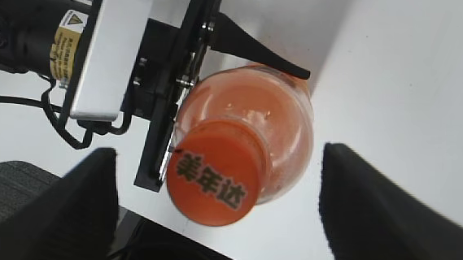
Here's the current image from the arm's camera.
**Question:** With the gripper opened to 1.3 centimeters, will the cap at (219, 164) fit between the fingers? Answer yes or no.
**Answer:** no

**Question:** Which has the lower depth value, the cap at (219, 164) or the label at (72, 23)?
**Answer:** the cap

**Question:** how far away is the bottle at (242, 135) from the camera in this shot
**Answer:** 11.7 centimeters

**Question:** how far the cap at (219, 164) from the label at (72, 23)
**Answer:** 17.5 centimeters

